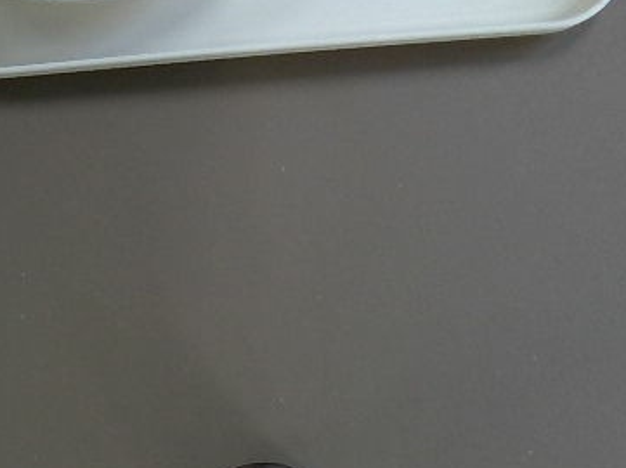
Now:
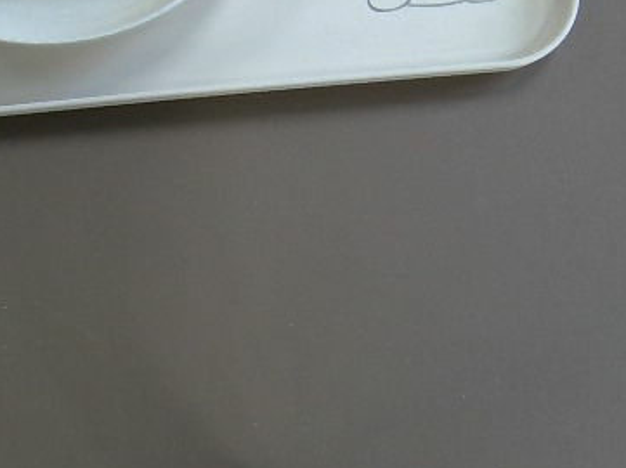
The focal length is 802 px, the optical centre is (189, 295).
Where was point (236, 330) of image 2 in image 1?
[262, 301]
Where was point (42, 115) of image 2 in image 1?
[62, 76]
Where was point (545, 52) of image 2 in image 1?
[590, 14]
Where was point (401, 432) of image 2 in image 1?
[433, 409]
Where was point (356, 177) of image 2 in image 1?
[389, 144]
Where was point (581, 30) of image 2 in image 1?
out of view
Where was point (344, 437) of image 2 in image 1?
[373, 414]
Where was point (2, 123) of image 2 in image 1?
[21, 85]
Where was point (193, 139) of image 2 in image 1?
[219, 102]
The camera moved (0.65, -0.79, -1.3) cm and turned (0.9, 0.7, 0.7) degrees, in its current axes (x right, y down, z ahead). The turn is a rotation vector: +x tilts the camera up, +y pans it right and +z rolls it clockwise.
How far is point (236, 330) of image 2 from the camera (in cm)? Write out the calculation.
Match in image 1: (262, 301)
Lens distortion: small
With the camera's turn undone = (262, 301) rotated by (-0.9, -0.7, -0.7) degrees = (252, 313)
Parallax in y = 313 − 330 = -17 px
Pixels from centre = 313 − 295 = 18 px
Depth = (focal length × move down − pixels from centre × move ahead) ÷ parallax = (802 × (-0.79) − 18 × (-1.3)) ÷ (-17) = (-633.58 − (-23.4)) ÷ (-17) = -610.18 ÷ (-17) = 35.9 cm
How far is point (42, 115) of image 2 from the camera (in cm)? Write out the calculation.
Match in image 1: (62, 76)
Lens distortion: small
With the camera's turn undone = (62, 76) rotated by (-0.9, -0.7, -0.7) degrees = (50, 91)
Parallax in y = 91 − 115 = -24 px
Pixels from centre = 91 − 295 = -204 px
Depth = (focal length × move down − pixels from centre × move ahead) ÷ parallax = (802 × (-0.79) − (-204) × (-1.3)) ÷ (-24) = (-633.58 − 265.2) ÷ (-24) = -898.78 ÷ (-24) = 37.4 cm
